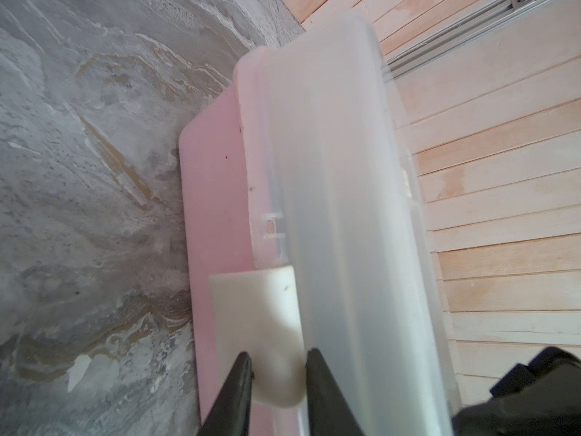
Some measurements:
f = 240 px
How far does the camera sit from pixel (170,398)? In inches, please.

5.1 inches

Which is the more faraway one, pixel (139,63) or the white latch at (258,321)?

pixel (139,63)

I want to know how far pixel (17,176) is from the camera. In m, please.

0.097 meters

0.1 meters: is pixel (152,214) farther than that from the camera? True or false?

true

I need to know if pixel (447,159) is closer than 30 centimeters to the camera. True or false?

false

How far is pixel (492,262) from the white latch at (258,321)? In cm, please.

68.5 centimeters

